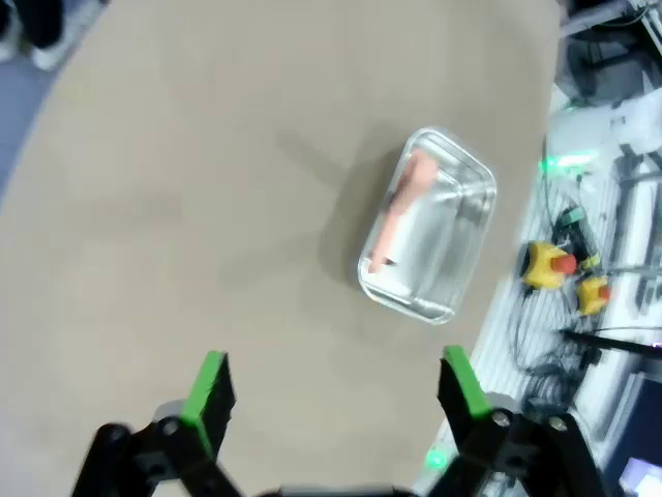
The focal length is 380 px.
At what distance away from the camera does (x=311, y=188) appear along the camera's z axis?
0.378 meters

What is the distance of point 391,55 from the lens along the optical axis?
0.398 meters

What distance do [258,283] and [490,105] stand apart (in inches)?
15.14

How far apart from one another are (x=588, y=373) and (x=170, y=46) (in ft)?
3.487

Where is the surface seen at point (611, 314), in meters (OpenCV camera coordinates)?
(0.756, 0.161, 0.799)

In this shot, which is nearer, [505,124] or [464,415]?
[464,415]

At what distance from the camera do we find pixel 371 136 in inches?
15.63

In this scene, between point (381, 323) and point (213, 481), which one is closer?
point (213, 481)

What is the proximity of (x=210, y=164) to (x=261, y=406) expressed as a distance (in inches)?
9.93

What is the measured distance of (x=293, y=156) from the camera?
14.50 inches

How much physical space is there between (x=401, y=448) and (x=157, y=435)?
43.2cm

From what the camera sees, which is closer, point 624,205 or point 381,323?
point 381,323

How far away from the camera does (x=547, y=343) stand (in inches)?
29.42

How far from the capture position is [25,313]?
0.278m

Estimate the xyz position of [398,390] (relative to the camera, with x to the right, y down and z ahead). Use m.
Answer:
(0.084, 0.167, 0.433)

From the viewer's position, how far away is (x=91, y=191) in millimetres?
300

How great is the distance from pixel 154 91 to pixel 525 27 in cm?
56.4

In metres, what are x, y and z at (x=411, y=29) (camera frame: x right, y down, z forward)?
(0.101, -0.280, 0.404)

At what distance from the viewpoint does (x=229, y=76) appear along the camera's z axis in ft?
1.107

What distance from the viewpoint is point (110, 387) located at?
313 mm

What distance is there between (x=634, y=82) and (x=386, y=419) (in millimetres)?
2458

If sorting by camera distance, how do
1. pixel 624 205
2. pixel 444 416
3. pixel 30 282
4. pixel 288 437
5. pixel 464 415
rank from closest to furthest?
pixel 464 415, pixel 30 282, pixel 288 437, pixel 444 416, pixel 624 205

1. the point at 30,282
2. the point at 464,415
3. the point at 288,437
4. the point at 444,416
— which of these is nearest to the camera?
the point at 464,415
